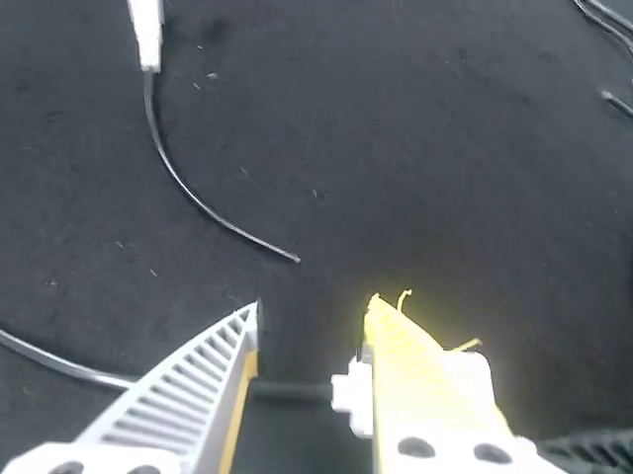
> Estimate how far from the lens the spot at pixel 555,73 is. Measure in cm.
28.4cm.
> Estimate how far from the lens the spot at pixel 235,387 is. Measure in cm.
9.7cm.
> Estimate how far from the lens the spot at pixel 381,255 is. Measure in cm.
20.4cm.
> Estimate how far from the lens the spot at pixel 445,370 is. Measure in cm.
9.4cm.
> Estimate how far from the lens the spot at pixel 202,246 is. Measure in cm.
19.1cm.
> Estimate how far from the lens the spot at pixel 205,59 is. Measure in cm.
23.9cm.
